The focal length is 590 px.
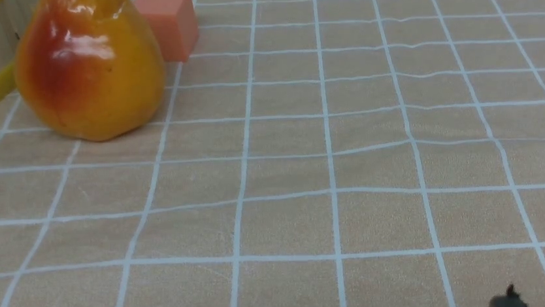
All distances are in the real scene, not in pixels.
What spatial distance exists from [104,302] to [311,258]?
95 millimetres

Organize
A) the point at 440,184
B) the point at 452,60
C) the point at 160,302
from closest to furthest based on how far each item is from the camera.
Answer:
the point at 160,302
the point at 440,184
the point at 452,60

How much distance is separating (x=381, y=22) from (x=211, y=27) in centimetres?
13.4

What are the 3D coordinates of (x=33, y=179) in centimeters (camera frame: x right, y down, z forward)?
(-13.3, 1.5, 35.2)

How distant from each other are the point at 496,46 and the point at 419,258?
8.63 inches

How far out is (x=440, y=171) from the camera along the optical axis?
321mm

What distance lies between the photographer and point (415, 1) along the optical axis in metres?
0.49

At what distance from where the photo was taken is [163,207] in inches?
12.60

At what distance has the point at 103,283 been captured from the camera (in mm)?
280

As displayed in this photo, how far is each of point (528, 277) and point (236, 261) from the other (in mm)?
137

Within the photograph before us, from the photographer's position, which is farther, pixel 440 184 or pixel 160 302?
pixel 440 184

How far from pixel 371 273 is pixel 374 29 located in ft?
0.81

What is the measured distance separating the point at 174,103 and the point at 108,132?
0.06 metres

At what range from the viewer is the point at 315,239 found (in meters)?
0.29

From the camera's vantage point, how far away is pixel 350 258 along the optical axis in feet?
0.92

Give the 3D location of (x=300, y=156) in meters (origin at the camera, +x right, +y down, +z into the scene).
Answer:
(0.016, 0.001, 0.345)

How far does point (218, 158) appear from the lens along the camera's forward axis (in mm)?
351

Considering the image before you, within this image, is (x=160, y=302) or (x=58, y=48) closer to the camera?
(x=160, y=302)

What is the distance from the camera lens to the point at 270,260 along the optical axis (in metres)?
0.28

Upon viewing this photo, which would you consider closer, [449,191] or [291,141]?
[449,191]

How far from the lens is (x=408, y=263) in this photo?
0.898 feet

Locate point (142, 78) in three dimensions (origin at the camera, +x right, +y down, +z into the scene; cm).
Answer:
(-7.2, -4.2, 34.9)

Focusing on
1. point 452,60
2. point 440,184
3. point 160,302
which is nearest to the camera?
point 160,302
